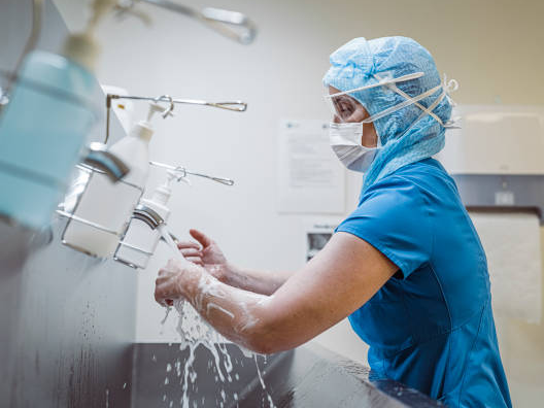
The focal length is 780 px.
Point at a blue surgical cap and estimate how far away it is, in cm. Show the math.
Pixel: (380, 98)
Endpoints: (364, 38), (417, 160)
Apparent size = √((417 - 364)² + (160 - 38)²) = 133 px
Real size ≈ 29.2 cm
Distance = focal length × real size / apparent size = 780 × 29.2 / 133 = 171.2 cm
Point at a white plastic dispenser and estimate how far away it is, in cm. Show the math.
Pixel: (110, 196)
Endpoints: (83, 251), (158, 105)
Apparent size = √((158 - 83)² + (251 - 105)²) = 164 px
Real size ≈ 24.3 cm
Distance = focal length × real size / apparent size = 780 × 24.3 / 164 = 115.6 cm
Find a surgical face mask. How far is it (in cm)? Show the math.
Pixel: (351, 146)
Endpoints: (333, 123), (368, 168)
Apparent size = √((368 - 333)² + (168 - 123)²) = 57 px
Real size ≈ 13.3 cm
Distance = focal length × real size / apparent size = 780 × 13.3 / 57 = 182.0 cm
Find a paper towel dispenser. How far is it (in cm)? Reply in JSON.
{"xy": [503, 158], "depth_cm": 260.8}
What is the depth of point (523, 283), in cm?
254.1
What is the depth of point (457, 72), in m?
2.81
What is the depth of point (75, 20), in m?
2.35
